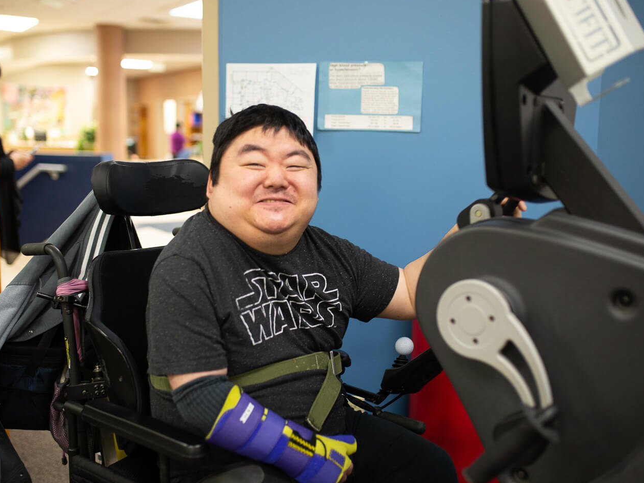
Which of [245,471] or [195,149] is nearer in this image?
[245,471]

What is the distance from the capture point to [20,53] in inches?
451

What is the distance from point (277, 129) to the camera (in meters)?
1.12

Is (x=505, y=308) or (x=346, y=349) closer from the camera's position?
(x=505, y=308)

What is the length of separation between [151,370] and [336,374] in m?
0.41

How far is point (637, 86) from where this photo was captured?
69.4 inches

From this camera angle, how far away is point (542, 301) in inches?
25.5

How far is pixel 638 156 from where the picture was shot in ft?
5.89

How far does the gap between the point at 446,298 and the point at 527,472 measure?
24cm

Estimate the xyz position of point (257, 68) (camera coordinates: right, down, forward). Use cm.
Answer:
(-22, -58, 188)

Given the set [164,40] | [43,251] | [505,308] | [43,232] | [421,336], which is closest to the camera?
[505,308]

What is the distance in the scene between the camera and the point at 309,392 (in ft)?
3.70

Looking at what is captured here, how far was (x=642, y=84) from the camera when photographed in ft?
5.77

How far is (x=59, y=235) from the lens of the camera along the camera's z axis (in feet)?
4.69

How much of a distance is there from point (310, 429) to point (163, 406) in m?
0.29

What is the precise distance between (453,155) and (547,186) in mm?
1101

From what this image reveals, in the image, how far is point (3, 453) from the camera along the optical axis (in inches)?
60.4

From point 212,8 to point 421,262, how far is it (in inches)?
46.5

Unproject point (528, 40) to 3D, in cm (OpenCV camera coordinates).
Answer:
(25, -24, 66)

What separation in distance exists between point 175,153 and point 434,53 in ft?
36.8

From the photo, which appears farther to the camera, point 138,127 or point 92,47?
point 138,127

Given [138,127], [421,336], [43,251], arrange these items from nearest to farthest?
[43,251]
[421,336]
[138,127]

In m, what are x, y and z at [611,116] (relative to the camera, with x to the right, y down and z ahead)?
(0.93, -0.40, 1.78)
